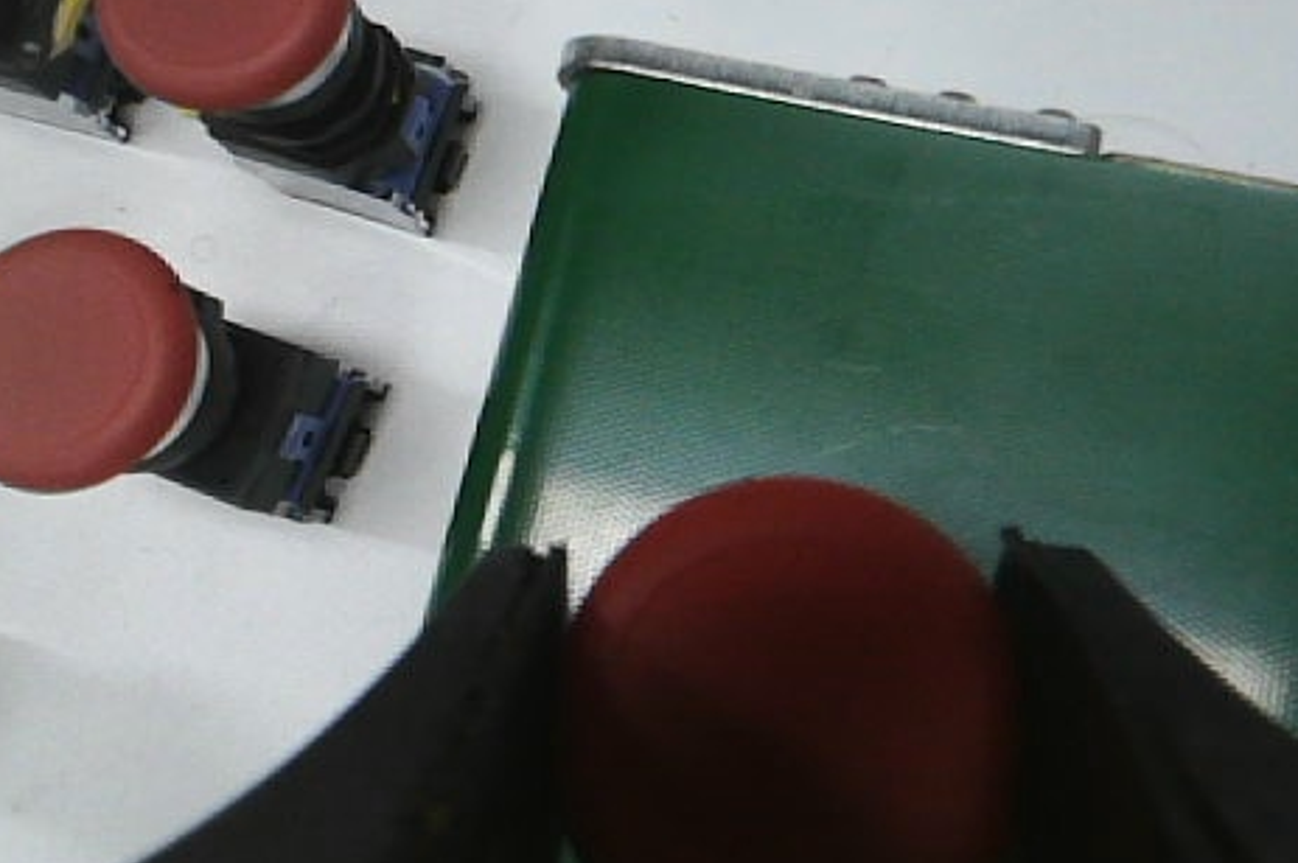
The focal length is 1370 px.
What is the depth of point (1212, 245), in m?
0.19
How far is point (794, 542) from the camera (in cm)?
10.9
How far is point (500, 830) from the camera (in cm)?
9.4
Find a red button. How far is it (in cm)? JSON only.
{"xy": [65, 351], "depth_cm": 19.3}
